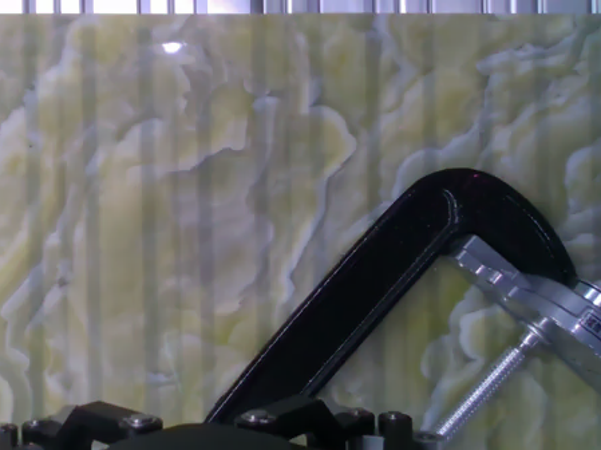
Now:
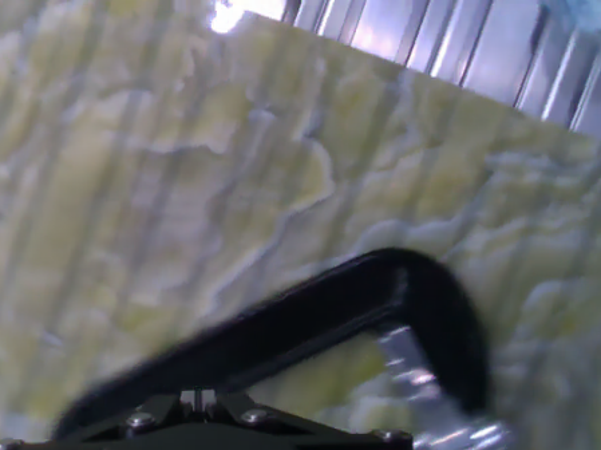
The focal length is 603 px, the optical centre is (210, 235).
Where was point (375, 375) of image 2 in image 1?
[463, 294]
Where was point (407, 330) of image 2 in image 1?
[476, 238]
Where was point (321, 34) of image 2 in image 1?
[291, 11]
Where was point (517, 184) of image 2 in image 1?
[514, 78]
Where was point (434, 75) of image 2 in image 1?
[404, 11]
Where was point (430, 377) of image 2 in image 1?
[515, 270]
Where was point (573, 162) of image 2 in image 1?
[555, 41]
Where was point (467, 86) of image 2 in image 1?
[436, 10]
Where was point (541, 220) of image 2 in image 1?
[548, 100]
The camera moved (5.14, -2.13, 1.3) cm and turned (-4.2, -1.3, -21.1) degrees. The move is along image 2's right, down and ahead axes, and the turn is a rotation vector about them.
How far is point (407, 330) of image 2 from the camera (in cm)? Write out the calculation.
In image 1: (476, 238)
Lens distortion: small
With the camera's turn undone = (476, 238) rotated by (4.2, 1.3, 21.1) degrees = (480, 293)
Parallax in x = 480 - 407 = 73 px
Pixels from centre = 480 - 210 = 270 px
Depth = (focal length × move right - pixels from centre × move ahead) / parallax = (603 × 5.14 - 270 × 1.3) / 73 = (3099.42 - 351) / 73 = 2748.42 / 73 = 37.6 cm
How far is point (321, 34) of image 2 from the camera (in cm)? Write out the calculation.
In image 1: (291, 11)
Lens distortion: small
With the camera's turn undone = (291, 11) rotated by (4.2, 1.3, 21.1) degrees = (393, 8)
Parallax in x = 393 - 321 = 72 px
Pixels from centre = 393 - 210 = 183 px
Depth = (focal length × move right - pixels from centre × move ahead) / parallax = (603 × 5.14 - 183 × 1.3) / 72 = (3099.42 - 237.9) / 72 = 2861.52 / 72 = 39.7 cm
